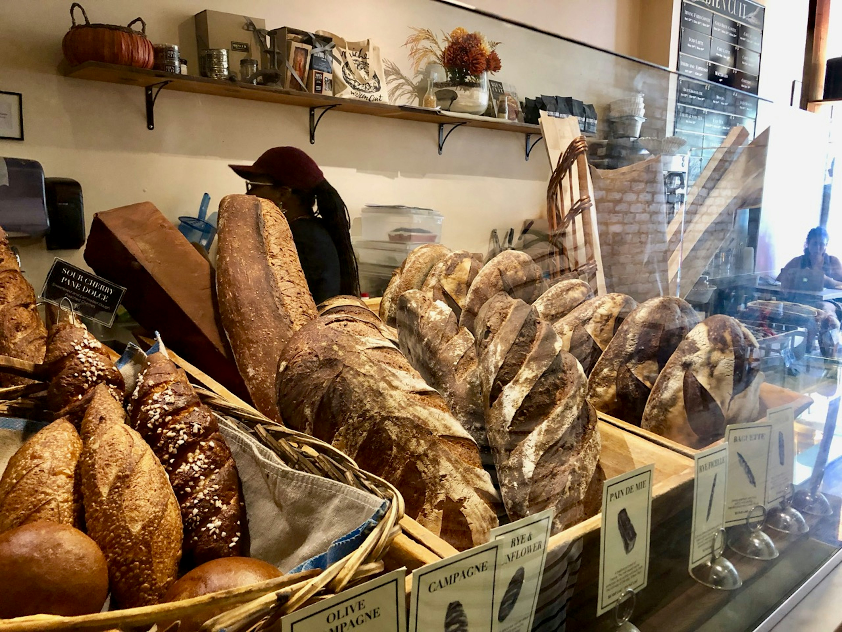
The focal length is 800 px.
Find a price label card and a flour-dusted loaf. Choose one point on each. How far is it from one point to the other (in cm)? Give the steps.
Price label card: at (625, 535), depth ≈ 83.3 cm
Flour-dusted loaf: at (536, 415), depth ≈ 94.0 cm
Gap in the image plane ≈ 13.5 cm
Depth gap = 94.0 - 83.3 = 10.7 cm
Distance = sqrt(gap in the image plane^2 + depth gap^2) = sqrt(13.5^2 + 10.7^2) = 17.2 cm
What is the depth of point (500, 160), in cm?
112.3
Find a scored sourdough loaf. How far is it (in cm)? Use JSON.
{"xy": [386, 423], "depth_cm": 92.7}
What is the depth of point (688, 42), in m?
1.115
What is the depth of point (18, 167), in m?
1.389
